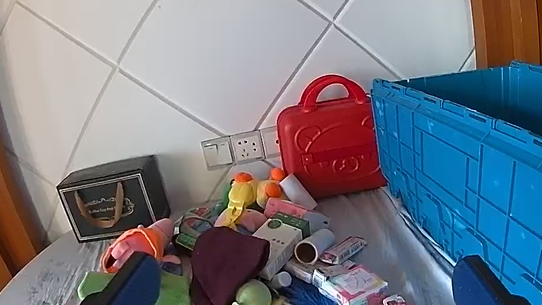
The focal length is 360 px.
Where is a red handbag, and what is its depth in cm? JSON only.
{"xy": [328, 146], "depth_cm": 85.5}
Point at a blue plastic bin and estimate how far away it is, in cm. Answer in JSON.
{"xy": [486, 154], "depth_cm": 37.3}
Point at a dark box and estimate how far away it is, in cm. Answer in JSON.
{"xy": [118, 196], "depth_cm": 81.5}
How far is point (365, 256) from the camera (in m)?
0.67
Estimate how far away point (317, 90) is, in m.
0.85
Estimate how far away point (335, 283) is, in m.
0.54
